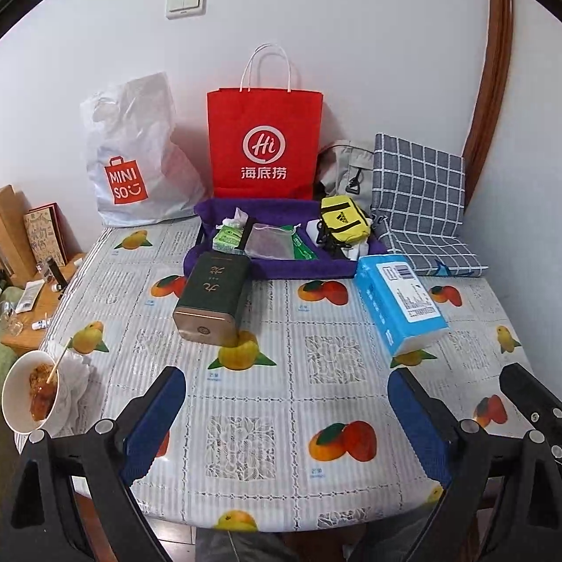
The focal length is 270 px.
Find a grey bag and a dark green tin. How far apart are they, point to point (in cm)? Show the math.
Grey bag: pixel (346, 166), depth ≈ 55.2 cm
Dark green tin: pixel (211, 303), depth ≈ 32.6 cm
Gap across the image ≈ 37.8 cm
Depth gap = 55.2 − 32.6 = 22.6 cm
Straight-line distance = √(gap across the image² + depth gap²) = √(37.8² + 22.6²) = 44.0 cm
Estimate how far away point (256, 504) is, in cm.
22.4
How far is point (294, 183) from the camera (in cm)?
56.0
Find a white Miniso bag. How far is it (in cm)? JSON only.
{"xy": [133, 166], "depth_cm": 39.8}
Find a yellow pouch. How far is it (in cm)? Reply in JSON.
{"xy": [343, 219], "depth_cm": 47.8}
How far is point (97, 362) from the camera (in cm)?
31.2
